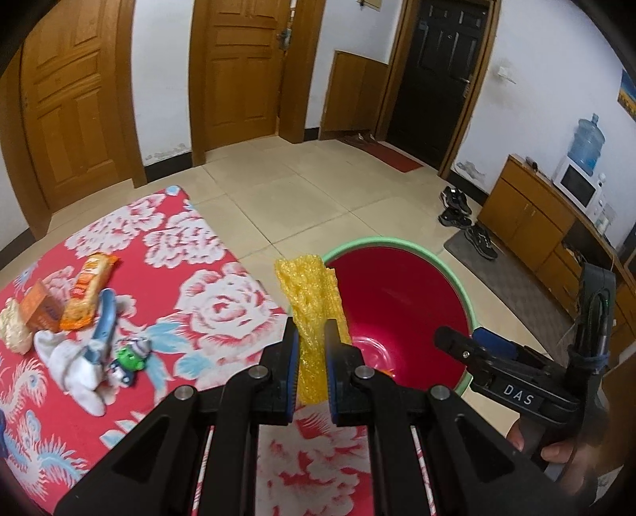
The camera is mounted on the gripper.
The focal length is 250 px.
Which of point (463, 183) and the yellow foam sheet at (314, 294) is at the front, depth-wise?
The yellow foam sheet at (314, 294) is closest.
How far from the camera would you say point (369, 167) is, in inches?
I'd estimate 70.5 in.
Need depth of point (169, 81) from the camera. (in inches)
Approximately 36.8 in.
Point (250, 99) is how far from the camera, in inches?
I'd estimate 63.7 in.
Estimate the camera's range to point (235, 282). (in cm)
23.3 cm from the camera.
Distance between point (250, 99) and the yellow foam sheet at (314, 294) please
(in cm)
It's about 208.7 cm.
